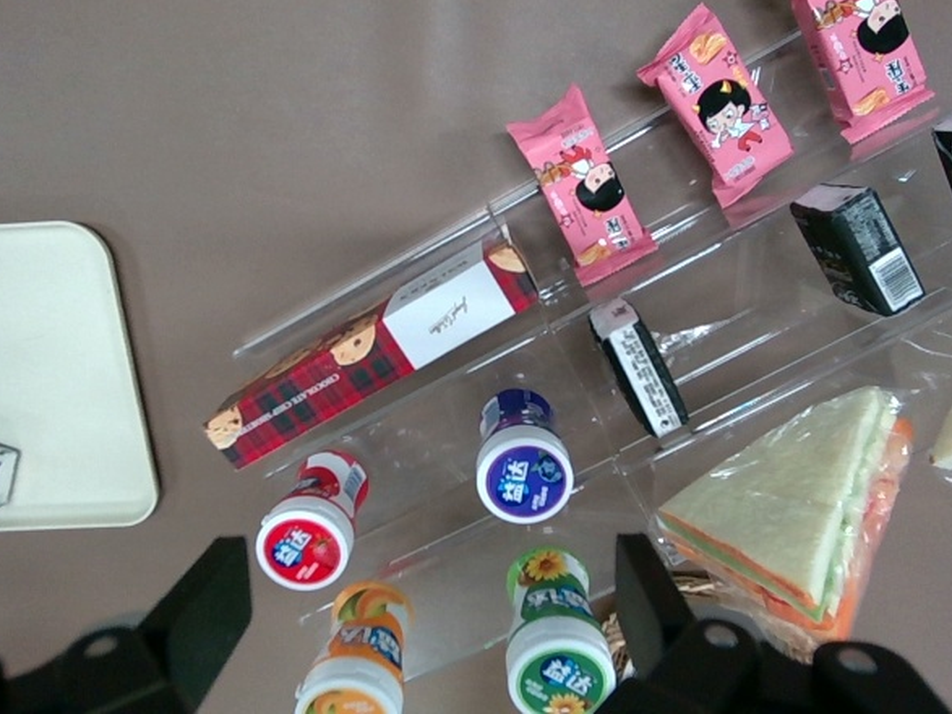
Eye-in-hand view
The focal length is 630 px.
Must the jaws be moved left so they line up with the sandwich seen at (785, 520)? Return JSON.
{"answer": false}
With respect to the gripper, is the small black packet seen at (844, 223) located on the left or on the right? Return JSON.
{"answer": "right"}
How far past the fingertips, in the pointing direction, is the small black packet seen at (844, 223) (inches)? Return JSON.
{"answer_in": 7.7}
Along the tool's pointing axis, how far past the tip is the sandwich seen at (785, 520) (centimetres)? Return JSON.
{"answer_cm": 14.2}
